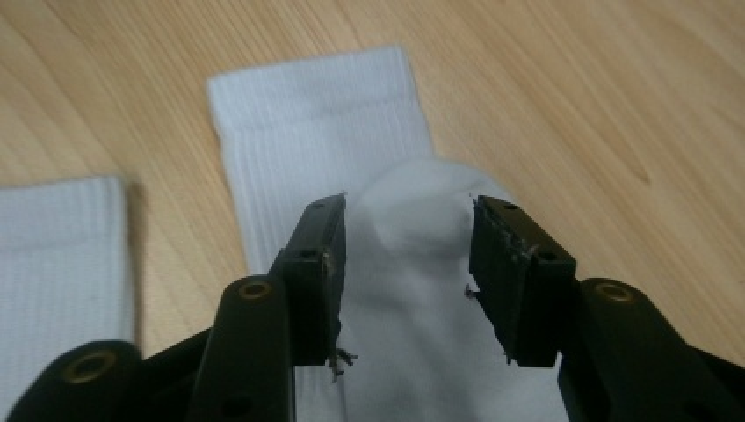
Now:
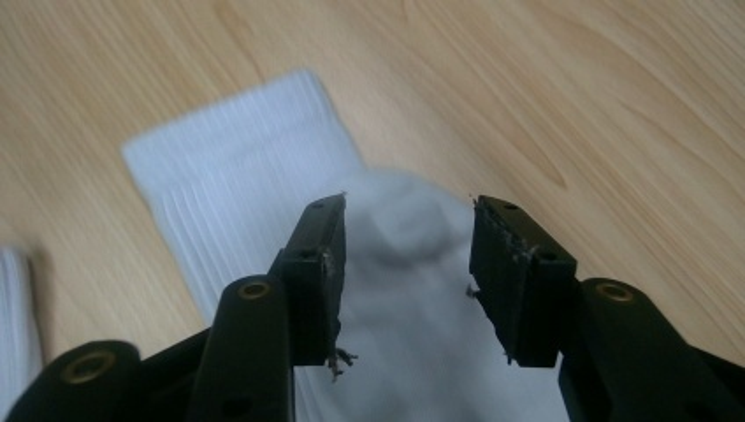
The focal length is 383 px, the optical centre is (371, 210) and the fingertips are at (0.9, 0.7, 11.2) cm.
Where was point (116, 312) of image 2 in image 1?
[205, 250]
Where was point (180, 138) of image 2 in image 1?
[265, 82]
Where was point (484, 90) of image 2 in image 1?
[575, 79]
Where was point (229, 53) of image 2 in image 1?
[328, 12]
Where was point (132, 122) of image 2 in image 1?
[228, 65]
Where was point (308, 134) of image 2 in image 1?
[387, 110]
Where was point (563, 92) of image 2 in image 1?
[653, 89]
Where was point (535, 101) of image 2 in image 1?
[625, 95]
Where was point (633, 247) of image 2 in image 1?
[713, 250]
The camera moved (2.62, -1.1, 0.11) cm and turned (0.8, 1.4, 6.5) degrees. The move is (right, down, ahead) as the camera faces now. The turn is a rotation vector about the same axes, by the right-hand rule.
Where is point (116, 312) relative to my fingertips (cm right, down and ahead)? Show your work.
In image 1: (205, 250)
Lens distortion: small
Without the rotation = (205, 250) rotated by (-0.8, -1.4, -6.5) degrees = (199, 275)
Parallax in x = 199 − 116 = 83 px
Pixels from centre = 199 − 371 = -172 px
Depth = (focal length × move right − pixels from centre × move ahead) / parallax = (383 × 2.62 − (-172) × 0.11) / 83 = (1003.46 − (-18.92)) / 83 = 1022.38 / 83 = 12.3 cm
Right of the camera = (x − centre x) × depth / focal length = (116 − 371) × 12.3 / 383 = -8.2 cm
Down from the camera = (y − centre y) × depth / focal length = (312 − 210) × 12.3 / 383 = 3.3 cm
From the fingertips = (right, down, depth) − fingertips = (-8.2, 3.3, 12.3) − (0.9, 0.7, 11.2) = (-9.1, 2.6, 1.1) cm
Would the fingertips close on that exact spot? no
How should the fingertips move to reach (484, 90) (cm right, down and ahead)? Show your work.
In image 1: (575, 79)
Lens distortion: small
Without the rotation = (575, 79) rotated by (-0.8, -1.4, -6.5) degrees = (547, 65)
Parallax in x = 547 − 484 = 63 px
Pixels from centre = 547 − 371 = 176 px
Depth = (focal length × move right − pixels from centre × move ahead) / parallax = (383 × 2.62 − 176 × 0.11) / 63 = (1003.46 − 19.36) / 63 = 984.1 / 63 = 15.6 cm
Right of the camera = (x − centre x) × depth / focal length = (484 − 371) × 15.6 / 383 = 4.6 cm
Down from the camera = (y − centre y) × depth / focal length = (90 − 210) × 15.6 / 383 = -4.9 cm
From the fingertips = (right, down, depth) − fingertips = (4.6, -4.9, 15.6) − (0.9, 0.7, 11.2) = (3.7, -5.6, 4.4) cm
Would the fingertips close on that exact spot? no
